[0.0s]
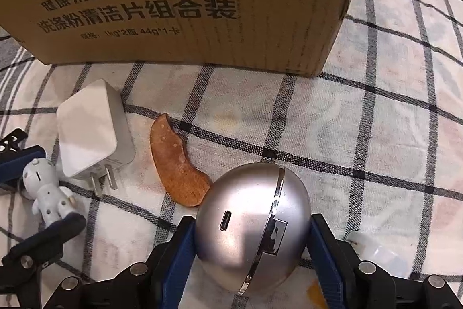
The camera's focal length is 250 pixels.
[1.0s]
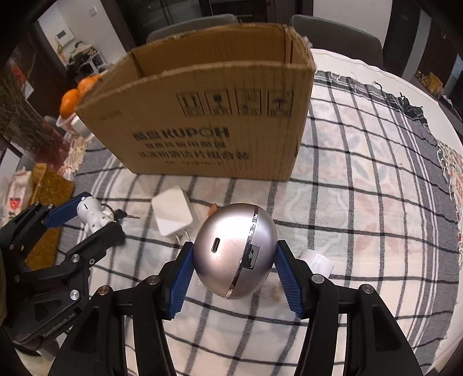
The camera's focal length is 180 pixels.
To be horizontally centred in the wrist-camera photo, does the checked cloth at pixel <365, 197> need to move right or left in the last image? left
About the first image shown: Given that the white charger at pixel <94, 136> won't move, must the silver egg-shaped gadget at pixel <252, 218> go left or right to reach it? left
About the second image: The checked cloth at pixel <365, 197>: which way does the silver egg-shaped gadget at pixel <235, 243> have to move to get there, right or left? right
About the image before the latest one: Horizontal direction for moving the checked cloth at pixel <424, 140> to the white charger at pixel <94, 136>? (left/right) left
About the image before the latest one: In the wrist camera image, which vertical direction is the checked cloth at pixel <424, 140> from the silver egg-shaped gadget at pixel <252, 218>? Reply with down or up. up
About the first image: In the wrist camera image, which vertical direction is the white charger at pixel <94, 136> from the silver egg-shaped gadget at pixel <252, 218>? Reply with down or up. up
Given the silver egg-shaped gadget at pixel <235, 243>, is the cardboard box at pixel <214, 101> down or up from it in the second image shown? up
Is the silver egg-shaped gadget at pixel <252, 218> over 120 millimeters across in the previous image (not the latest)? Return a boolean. false
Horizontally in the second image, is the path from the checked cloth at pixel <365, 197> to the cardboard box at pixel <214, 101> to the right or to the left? left
